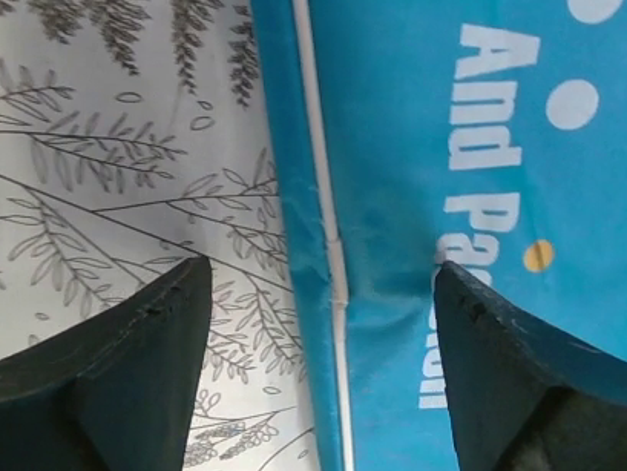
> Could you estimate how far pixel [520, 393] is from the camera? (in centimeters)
8.4
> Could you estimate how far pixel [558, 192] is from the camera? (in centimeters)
14.1
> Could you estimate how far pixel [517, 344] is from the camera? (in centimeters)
9.1
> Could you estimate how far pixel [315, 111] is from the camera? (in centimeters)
12.4
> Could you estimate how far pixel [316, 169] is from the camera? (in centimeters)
13.2
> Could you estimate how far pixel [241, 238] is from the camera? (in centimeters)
15.4
